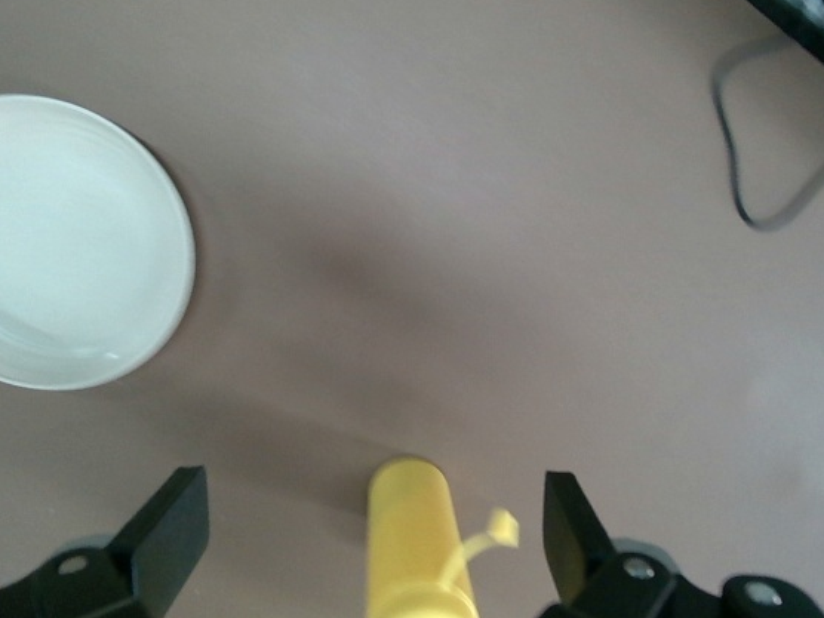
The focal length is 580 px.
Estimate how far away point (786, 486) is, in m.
0.489
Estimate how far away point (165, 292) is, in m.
0.406
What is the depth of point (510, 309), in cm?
44.0
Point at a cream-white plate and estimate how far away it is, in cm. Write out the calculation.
Location: (67, 240)
Endpoints: (67, 104), (67, 389)
Size in the image = 389 - 104 = 285 px
Real size: about 19.5 cm
Distance = focal length * real size / size in the image = 580 * 19.5 / 285 = 39.7 cm
